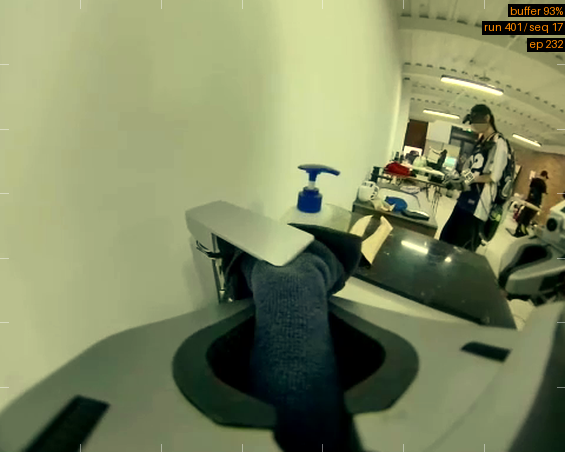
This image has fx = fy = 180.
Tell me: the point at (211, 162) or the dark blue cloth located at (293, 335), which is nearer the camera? the dark blue cloth located at (293, 335)
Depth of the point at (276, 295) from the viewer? around 7.6 centimetres
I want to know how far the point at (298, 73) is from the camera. around 24.5 centimetres
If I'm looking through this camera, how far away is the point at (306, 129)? around 33.3 centimetres
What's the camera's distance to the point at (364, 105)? around 62.4 centimetres
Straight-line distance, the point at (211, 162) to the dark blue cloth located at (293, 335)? around 19.1 centimetres
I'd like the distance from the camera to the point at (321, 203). around 21.4 centimetres
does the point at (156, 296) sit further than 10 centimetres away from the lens yes
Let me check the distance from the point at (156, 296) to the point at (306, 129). around 38.0 centimetres
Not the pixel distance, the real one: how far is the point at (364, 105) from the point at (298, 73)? around 56.5 centimetres
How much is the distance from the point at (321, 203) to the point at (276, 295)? around 15.7 centimetres
